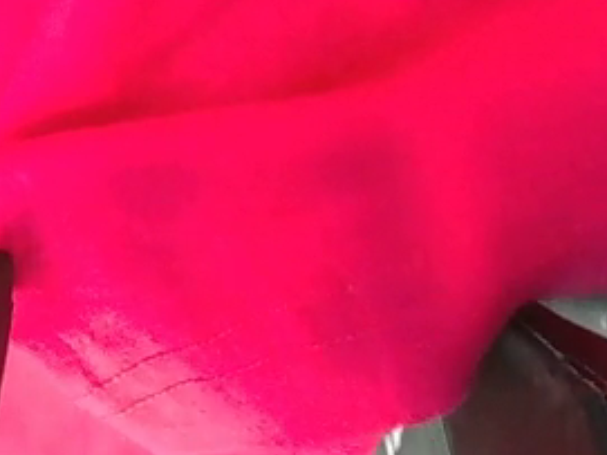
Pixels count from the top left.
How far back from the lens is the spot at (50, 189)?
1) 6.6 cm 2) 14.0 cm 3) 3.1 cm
2
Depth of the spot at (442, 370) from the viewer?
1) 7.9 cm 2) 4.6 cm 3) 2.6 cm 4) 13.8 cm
4
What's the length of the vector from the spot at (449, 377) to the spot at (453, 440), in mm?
10 mm.
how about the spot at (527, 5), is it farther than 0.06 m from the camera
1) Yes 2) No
1
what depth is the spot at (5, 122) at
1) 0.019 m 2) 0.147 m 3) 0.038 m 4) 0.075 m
2
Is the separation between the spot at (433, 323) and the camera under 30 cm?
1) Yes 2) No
1
